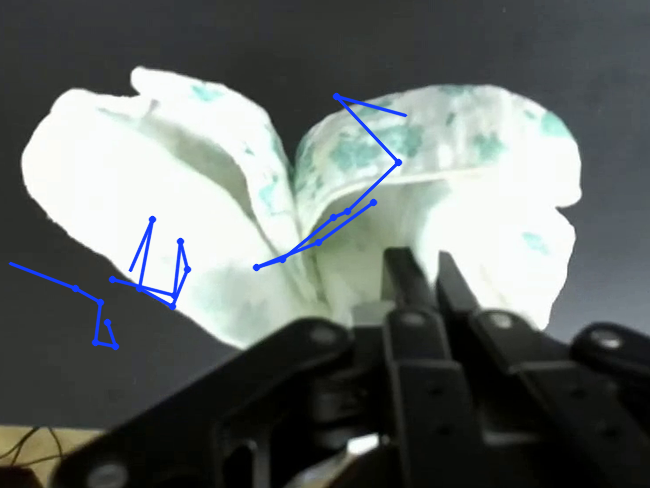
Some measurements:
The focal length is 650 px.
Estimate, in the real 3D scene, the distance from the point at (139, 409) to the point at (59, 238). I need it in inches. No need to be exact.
8
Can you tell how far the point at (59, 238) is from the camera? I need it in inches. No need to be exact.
19
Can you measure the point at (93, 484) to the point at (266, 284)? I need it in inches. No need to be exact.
4
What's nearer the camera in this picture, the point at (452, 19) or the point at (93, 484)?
point at (93, 484)
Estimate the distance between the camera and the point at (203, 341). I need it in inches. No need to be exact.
21
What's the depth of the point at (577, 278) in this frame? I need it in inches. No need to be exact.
18
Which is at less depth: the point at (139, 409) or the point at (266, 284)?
point at (266, 284)
